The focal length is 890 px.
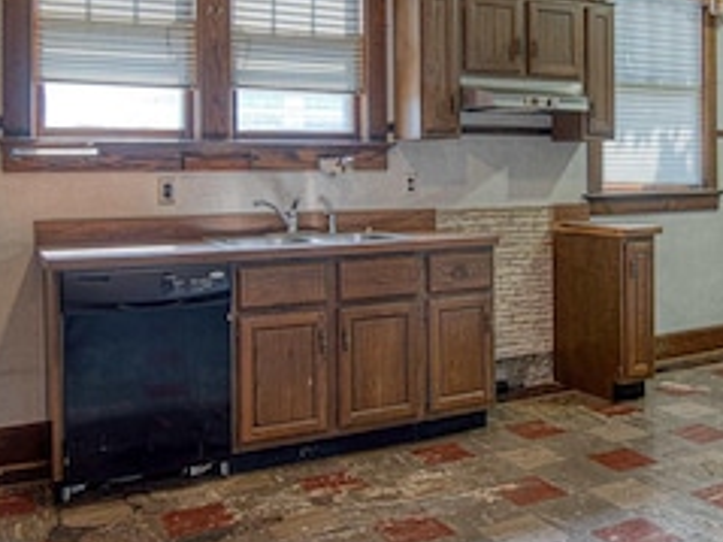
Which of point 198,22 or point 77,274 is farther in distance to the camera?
point 198,22

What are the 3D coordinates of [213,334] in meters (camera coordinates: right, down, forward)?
(-0.57, 0.24, 3.79)

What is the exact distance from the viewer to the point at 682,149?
18.2 ft

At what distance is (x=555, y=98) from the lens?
15.2ft

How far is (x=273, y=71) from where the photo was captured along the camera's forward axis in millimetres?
4410

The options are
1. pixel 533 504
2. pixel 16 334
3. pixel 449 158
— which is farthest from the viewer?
pixel 449 158

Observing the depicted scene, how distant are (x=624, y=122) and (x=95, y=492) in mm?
3587

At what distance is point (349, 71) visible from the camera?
4576 millimetres

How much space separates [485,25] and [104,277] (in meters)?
2.24

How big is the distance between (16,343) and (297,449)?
1.27 metres

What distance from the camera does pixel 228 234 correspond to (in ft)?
14.3

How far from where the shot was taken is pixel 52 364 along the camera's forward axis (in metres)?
3.69

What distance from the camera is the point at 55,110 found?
4.09 meters

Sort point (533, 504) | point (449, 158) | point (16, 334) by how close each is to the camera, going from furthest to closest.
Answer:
point (449, 158), point (16, 334), point (533, 504)

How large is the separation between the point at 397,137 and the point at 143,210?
1.31 meters

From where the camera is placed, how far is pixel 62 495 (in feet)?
12.1

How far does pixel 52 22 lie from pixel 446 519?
268 cm

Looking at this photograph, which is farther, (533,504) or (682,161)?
(682,161)

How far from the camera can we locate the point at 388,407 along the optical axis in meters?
4.11

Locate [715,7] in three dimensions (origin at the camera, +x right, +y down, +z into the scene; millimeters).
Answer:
(2314, -1720, 5416)

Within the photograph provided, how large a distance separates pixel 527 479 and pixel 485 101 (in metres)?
1.88

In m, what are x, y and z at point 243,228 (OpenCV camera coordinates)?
(-0.54, -0.22, 4.40)

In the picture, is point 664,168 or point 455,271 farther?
point 664,168
